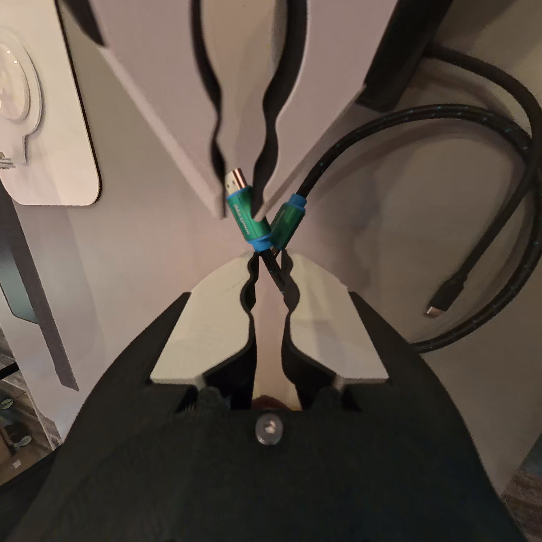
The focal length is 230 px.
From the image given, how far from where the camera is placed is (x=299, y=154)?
75 mm

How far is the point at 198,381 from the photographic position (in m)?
0.062

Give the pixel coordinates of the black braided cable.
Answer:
[274,272]

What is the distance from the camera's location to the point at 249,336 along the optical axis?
0.074 meters

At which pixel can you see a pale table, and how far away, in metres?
(146, 234), 0.238 metres

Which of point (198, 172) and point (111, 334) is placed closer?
point (198, 172)

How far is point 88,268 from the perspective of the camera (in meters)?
0.288

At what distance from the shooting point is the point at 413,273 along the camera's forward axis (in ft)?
0.543

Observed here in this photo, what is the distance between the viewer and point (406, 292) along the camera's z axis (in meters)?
0.171

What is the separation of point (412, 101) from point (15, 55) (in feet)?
1.122

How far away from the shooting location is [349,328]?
0.077m

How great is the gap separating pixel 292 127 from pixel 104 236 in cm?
27.5

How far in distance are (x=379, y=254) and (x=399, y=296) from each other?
0.036 meters

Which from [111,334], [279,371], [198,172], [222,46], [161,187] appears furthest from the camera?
[111,334]

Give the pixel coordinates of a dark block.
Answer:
(390, 58)

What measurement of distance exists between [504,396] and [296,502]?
0.222 meters

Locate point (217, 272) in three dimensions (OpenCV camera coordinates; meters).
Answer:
(-0.025, 0.001, 0.106)

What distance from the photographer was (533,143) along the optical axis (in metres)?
0.118

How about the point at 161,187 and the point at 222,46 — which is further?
the point at 161,187

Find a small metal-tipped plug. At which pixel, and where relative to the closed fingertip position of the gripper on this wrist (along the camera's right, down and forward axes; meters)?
(439,302), offset (0.118, 0.032, 0.016)

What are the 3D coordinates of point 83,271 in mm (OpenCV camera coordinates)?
(-241, 0, 293)
